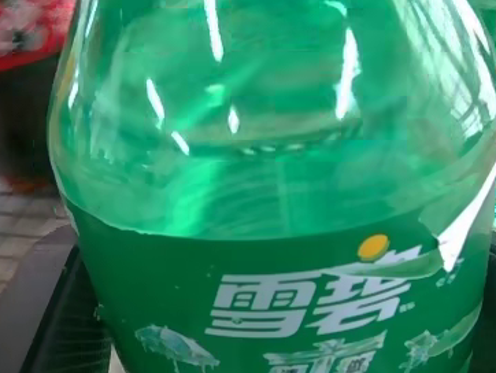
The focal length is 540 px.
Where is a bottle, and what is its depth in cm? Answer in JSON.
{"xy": [296, 322], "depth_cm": 5.9}
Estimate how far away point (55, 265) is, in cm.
7.3
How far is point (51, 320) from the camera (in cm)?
6.6
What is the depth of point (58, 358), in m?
0.065
